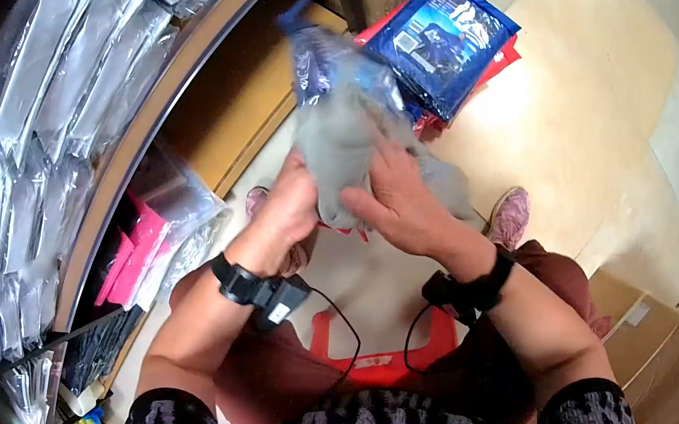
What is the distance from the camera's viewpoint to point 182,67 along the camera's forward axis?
0.344m

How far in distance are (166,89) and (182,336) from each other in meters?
0.301

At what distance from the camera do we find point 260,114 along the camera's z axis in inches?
30.44

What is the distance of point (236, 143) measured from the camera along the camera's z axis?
2.568ft

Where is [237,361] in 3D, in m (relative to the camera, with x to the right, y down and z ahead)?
(-0.155, 0.231, 0.438)

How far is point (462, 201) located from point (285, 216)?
0.254 metres

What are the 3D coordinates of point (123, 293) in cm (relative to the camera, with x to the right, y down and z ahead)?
(-52.5, 19.7, 63.6)

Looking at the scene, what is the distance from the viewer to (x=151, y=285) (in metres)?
0.698

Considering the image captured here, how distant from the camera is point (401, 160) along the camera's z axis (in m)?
0.328

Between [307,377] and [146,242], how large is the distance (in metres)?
0.424

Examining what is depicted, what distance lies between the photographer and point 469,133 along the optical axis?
77.1cm

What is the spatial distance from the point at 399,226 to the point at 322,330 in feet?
1.878

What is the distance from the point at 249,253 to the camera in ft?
0.999

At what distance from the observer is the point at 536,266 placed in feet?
1.319

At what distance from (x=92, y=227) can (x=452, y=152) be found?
2.625 ft

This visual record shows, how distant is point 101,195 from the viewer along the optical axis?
0.377 m

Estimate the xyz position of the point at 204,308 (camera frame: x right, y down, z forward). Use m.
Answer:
(-0.137, 0.098, 0.297)

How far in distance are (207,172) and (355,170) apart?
2.031 feet
